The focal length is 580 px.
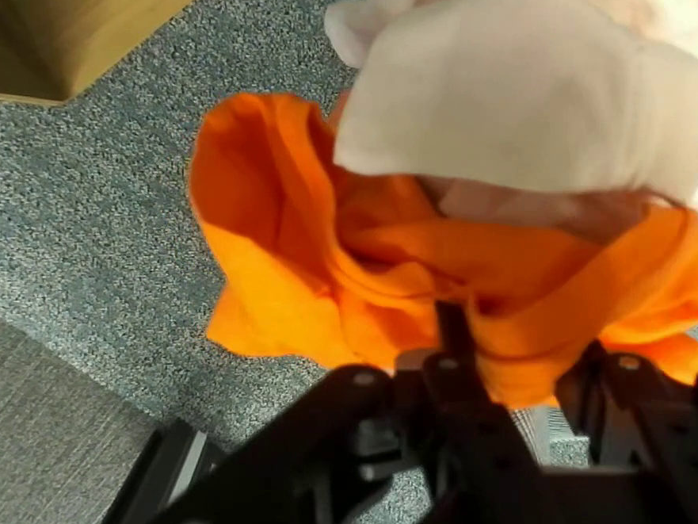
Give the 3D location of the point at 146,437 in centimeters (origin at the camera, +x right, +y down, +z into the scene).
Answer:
(-35.8, 31.3, 107.2)

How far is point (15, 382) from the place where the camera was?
1034 millimetres

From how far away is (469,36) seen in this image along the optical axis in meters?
0.138

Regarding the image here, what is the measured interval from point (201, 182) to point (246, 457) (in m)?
0.097

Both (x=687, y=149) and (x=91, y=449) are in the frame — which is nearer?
(x=687, y=149)

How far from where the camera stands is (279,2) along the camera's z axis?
2.977 feet

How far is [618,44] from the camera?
12.8cm

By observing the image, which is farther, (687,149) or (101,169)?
(101,169)

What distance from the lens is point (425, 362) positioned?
126mm

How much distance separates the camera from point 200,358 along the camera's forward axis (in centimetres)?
103.2

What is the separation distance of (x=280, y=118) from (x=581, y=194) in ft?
0.295

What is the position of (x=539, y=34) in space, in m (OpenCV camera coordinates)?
(0.045, -0.053, 0.132)

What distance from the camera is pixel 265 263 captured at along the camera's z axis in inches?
6.56

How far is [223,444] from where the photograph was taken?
108.2 centimetres

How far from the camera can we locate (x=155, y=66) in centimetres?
92.2

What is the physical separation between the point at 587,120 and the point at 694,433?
7.2 cm

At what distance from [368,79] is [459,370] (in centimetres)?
7.9

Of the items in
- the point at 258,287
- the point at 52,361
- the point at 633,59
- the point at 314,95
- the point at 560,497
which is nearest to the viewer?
the point at 560,497

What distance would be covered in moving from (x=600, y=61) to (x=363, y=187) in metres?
0.070

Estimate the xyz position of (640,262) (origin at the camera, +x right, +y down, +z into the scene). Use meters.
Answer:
(0.068, 0.000, 0.131)

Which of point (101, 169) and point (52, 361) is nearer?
point (101, 169)

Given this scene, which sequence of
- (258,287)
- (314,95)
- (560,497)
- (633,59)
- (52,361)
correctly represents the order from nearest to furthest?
(560,497) → (633,59) → (258,287) → (314,95) → (52,361)

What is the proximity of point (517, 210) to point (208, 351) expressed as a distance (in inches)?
36.91
